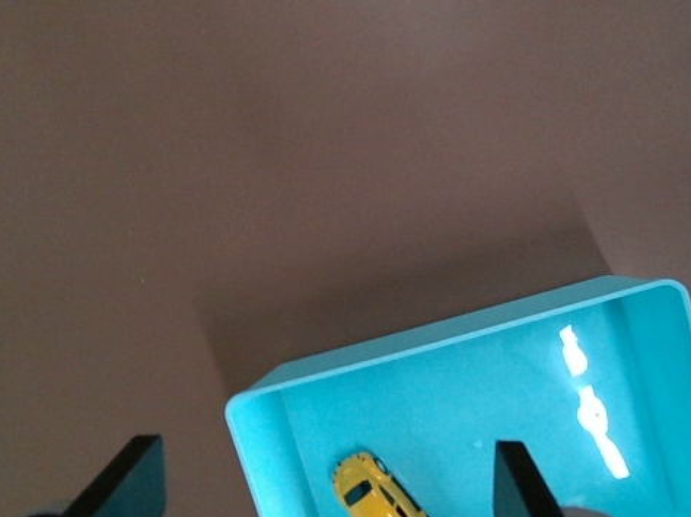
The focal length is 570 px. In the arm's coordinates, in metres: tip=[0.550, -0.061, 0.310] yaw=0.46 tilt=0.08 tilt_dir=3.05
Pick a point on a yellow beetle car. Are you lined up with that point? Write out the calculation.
Yellow beetle car: pixel (382, 507)
Where the gripper would land: (379, 289)
Gap right in the picture ≈ 0.003 m
Gap up in the picture ≈ -0.174 m
Picture right, in the arm's axes = (cos(yaw), sin(yaw)) = (cos(0.46), sin(0.46)) = (0.896, 0.444)
Picture up, in the arm's axes = (-sin(yaw), cos(yaw)) = (-0.444, 0.896)
Move = gap right × picture right + gap up × picture up = 0.003 × (0.896, 0.444) + (-0.174) × (-0.444, 0.896) = (0.080, -0.155) m
Target = tip + move = (0.550, -0.061) + (0.080, -0.155) = (0.630, -0.216) m
Distance to move = √(0.080² + (-0.155)²) = 0.174 m
Lined up (within 0.02 m)? 0.174 ≥ 0.02, so no
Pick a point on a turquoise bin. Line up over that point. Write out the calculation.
Turquoise bin: pixel (586, 372)
Where the gripper would land: (379, 289)
Gap right in the picture ≈ 0.175 m
Gap up in the picture ≈ -0.072 m
Picture right, in the arm's axes = (cos(yaw), sin(yaw)) = (cos(0.46), sin(0.46)) = (0.896, 0.444)
Picture up, in the arm's axes = (-sin(yaw), cos(yaw)) = (-0.444, 0.896)
Move = gap right × picture right + gap up × picture up = 0.175 × (0.896, 0.444) + (-0.072) × (-0.444, 0.896) = (0.189, 0.013) m
Target = tip + move = (0.550, -0.061) + (0.189, 0.013) = (0.739, -0.048) m
Distance to move = √(0.189² + 0.013²) = 0.189 m
Lined up before moving (within 0.02 m)? 0.189 ≥ 0.02, so no
